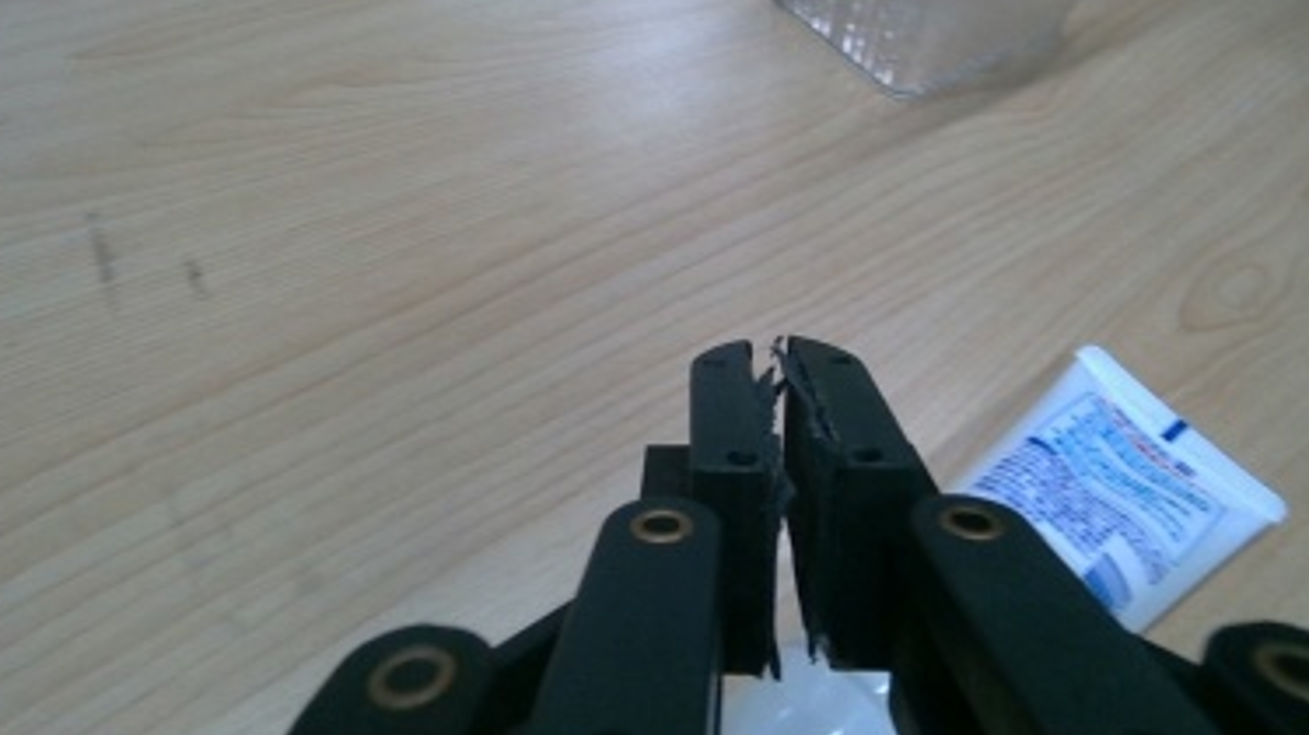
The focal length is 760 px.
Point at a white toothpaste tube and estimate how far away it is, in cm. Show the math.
Position in the image: (1139, 502)
Opposite edges: (1027, 418), (1209, 571)
Size in the image = √((1209 - 1027)² + (571 - 418)²) = 238 px
True size ≈ 5.7 cm
Distance = focal length · true size / size in the image = 760 · 5.7 / 238 = 18.2 cm
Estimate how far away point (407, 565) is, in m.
0.173
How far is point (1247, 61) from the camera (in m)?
0.313
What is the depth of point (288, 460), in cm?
18.4
